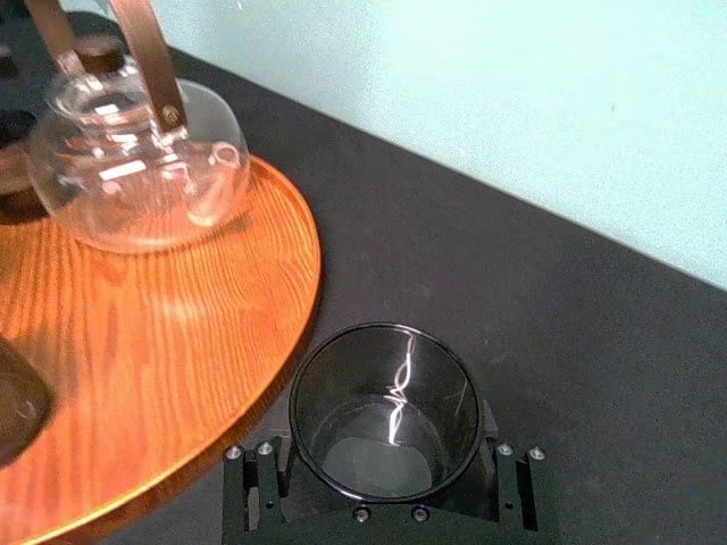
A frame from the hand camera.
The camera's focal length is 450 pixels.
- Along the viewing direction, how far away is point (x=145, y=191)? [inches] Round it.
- 11 inches
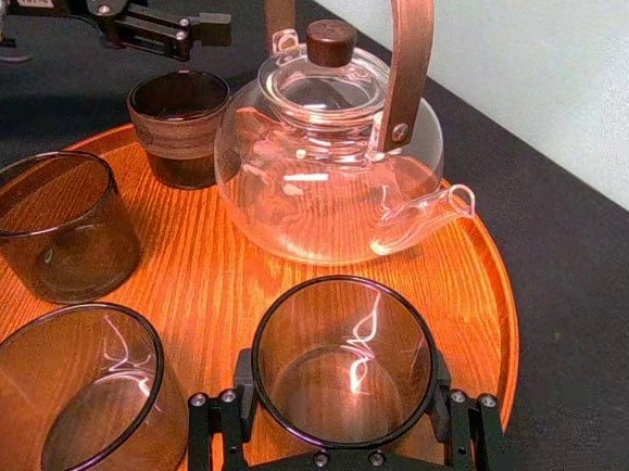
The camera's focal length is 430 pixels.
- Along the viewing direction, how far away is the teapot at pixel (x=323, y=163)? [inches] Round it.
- 9 inches
